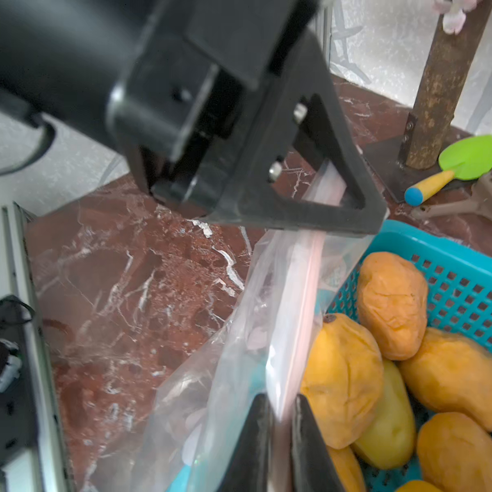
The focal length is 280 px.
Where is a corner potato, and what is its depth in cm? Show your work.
Position in the image: (392, 284)
Opposite edges: (357, 305), (425, 307)
Span in pixels = √((425 − 357)² + (307 − 305)²) = 68 px
Real span ≈ 5.5 cm
Distance = focal length × real span ÷ span in pixels = 280 × 5.5 ÷ 68 = 22.6 cm
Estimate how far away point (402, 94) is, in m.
0.59
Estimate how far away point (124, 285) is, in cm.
37.5
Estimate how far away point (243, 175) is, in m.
0.08
